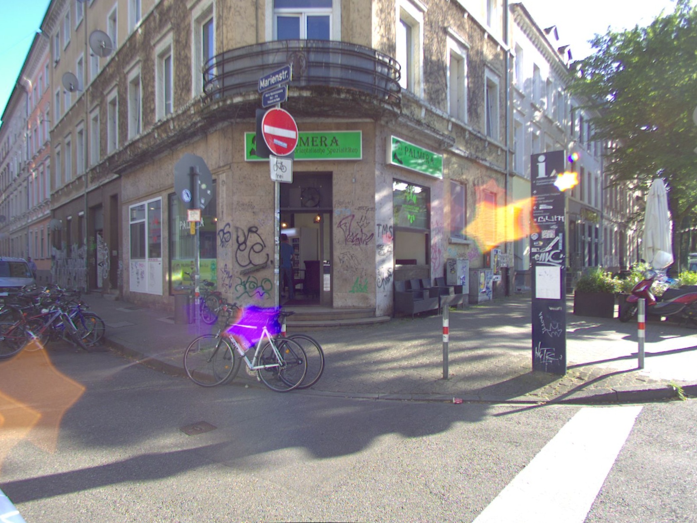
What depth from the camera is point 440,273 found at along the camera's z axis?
38.7ft

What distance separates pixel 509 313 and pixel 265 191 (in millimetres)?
6827

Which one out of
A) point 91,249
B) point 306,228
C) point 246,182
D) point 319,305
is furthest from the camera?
point 91,249

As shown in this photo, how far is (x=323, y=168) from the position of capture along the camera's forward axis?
9333 millimetres

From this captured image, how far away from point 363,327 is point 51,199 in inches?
918

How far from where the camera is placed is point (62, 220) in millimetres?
22068

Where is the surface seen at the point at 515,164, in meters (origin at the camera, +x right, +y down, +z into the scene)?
(6.67, -3.74, 17.84)

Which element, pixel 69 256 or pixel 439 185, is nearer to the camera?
pixel 439 185

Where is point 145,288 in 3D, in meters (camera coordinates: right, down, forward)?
(-6.20, 0.81, 12.92)

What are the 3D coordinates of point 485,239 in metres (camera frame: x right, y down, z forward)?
(4.48, -0.68, 14.59)

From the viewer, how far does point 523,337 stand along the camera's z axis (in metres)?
8.09

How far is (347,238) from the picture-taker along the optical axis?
9.34m

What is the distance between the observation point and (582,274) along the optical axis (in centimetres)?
2062

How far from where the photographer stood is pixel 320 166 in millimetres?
9313

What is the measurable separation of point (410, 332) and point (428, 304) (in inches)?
66.7

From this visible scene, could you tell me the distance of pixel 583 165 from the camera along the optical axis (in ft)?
87.4

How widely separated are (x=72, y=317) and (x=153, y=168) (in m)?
5.55

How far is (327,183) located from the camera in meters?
9.73

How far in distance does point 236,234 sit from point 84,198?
1301 centimetres

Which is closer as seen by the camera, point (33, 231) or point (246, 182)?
point (246, 182)

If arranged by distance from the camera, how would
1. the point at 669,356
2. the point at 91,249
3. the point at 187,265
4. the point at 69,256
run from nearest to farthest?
the point at 669,356 < the point at 187,265 < the point at 91,249 < the point at 69,256

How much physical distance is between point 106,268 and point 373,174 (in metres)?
12.3

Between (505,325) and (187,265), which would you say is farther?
(187,265)
